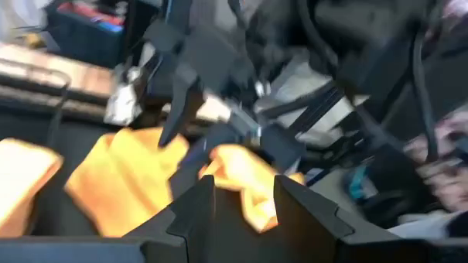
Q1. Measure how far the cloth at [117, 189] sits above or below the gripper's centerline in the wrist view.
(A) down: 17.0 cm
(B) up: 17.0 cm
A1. (A)

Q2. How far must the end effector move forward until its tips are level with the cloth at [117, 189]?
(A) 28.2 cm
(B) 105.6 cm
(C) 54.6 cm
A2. (A)

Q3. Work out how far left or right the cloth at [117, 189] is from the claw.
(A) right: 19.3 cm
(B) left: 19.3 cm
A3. (B)

